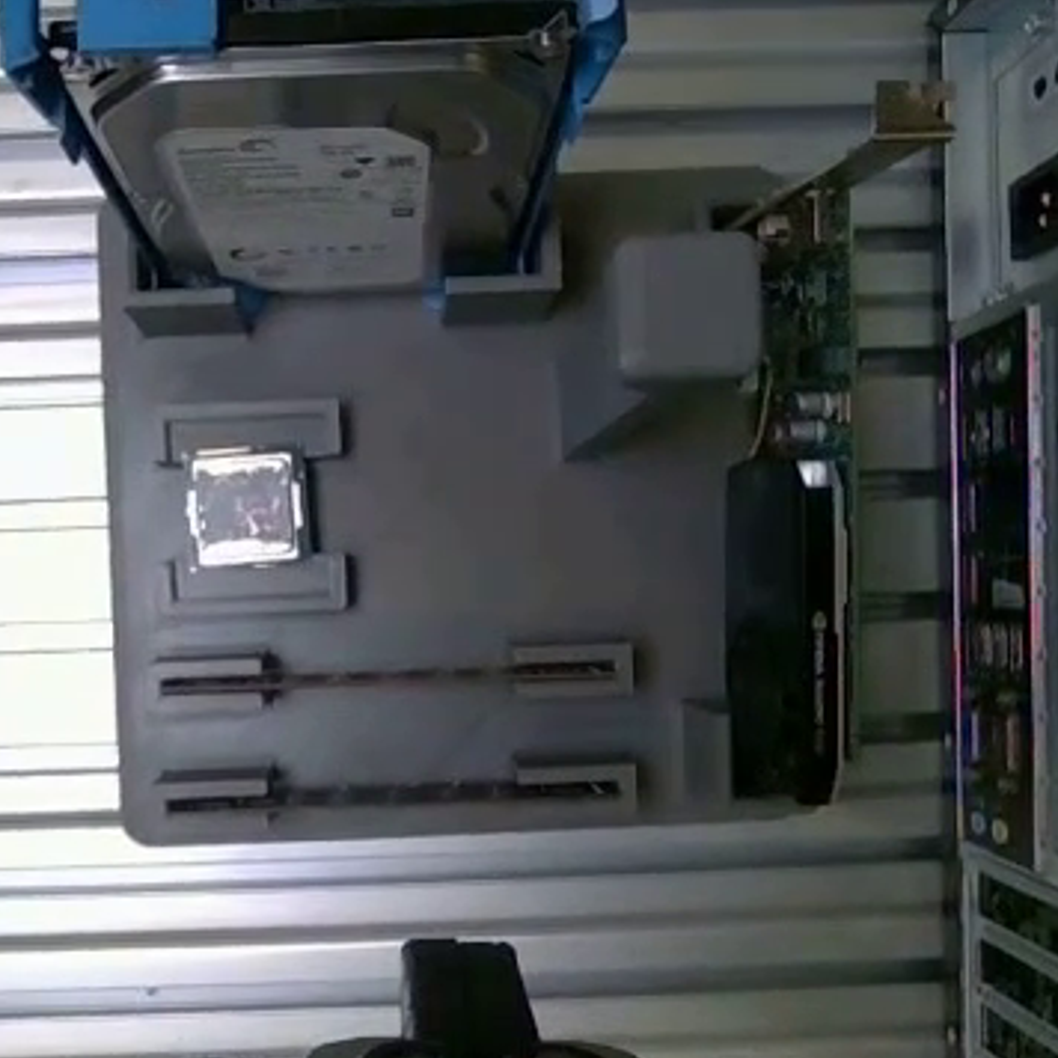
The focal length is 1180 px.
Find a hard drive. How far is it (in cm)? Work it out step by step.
Position in the image: (310, 129)
Endpoints: (56, 126), (579, 114)
Size in the image = √((579 - 56)² + (126 - 114)²) = 523 px
Physical size ≈ 10.9 cm
Depth = focal length × physical size / size in the image = 1180 × 10.9 / 523 = 24.6 cm
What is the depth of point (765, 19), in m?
0.371
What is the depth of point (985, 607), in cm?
34.6
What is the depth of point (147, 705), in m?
0.369
